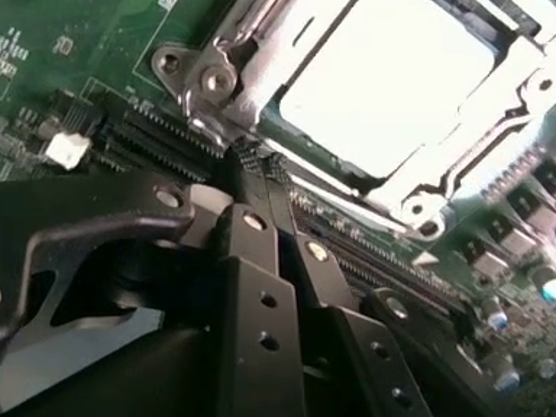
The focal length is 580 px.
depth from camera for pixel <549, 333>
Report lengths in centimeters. 21.5 cm
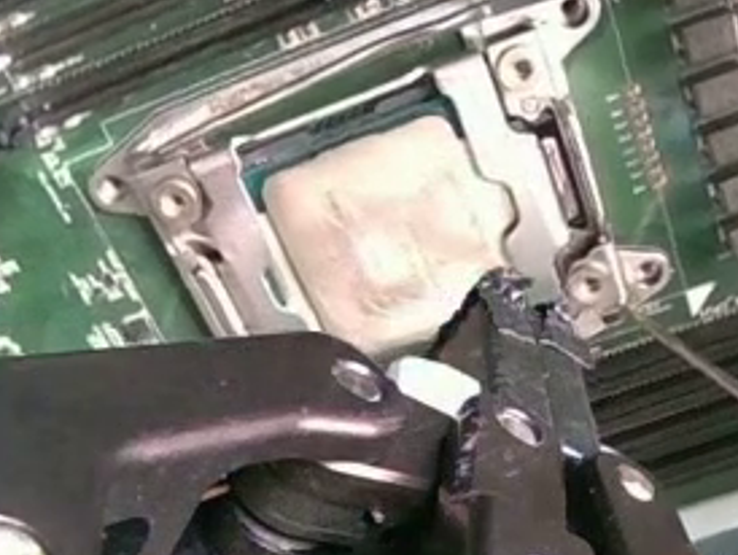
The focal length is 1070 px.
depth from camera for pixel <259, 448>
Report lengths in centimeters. 9.8 cm
